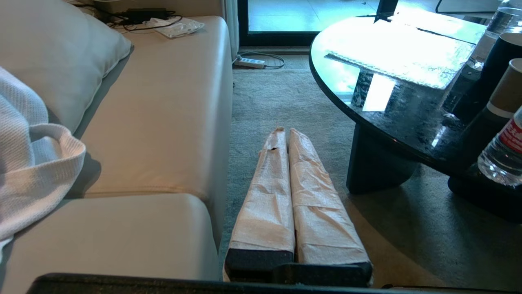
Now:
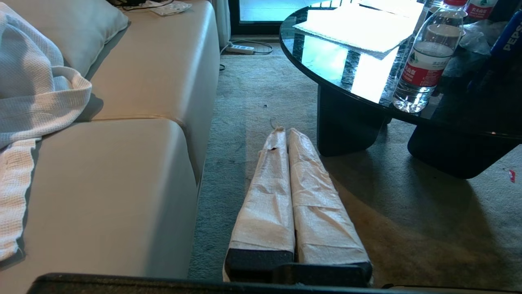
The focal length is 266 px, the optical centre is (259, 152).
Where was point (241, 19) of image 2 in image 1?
[250, 29]
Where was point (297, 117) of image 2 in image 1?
[319, 145]
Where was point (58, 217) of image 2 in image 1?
out of view
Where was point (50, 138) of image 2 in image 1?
[26, 235]
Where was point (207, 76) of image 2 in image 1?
[224, 112]
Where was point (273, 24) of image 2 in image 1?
[285, 35]
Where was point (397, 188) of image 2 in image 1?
[441, 235]
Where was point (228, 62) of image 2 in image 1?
[237, 78]
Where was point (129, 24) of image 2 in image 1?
[131, 50]
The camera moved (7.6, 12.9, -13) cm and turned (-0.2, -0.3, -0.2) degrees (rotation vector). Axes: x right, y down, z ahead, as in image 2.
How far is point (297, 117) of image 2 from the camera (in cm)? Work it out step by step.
Same point in image 1: (319, 145)
Lens distortion: small
Corrected for the turn = (319, 145) rotated by (0.2, 0.3, 0.2) degrees = (320, 144)
Disparity in y = 144 − 117 = 27 px
Pixels from centre = 144 − 152 = -8 px
Depth = (focal length × move down − pixels from centre × move ahead) ÷ disparity = (266 × 12.9 − (-8) × (-13)) ÷ 27 = (3431.4 − 104) ÷ 27 = 3327.4 ÷ 27 = 123.2 cm
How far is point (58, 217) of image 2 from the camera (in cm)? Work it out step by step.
Same point in image 1: out of view, so can't triangulate
Depth by eye ≈ 35.0 cm
